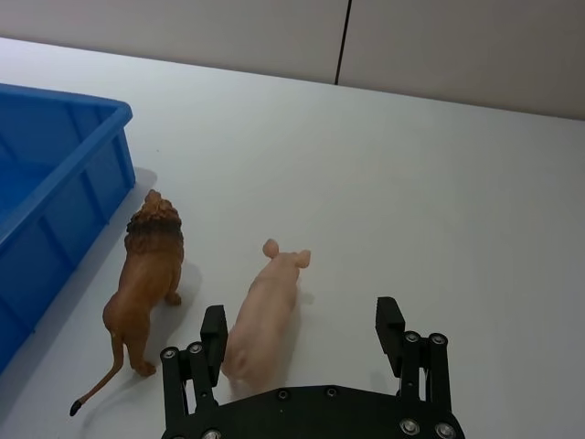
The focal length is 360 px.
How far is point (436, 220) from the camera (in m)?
0.326
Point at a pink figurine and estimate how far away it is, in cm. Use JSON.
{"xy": [254, 338], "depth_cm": 18.9}
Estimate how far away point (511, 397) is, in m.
0.216
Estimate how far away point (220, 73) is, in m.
0.490
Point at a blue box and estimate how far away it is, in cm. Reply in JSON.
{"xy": [66, 165], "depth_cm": 22.7}
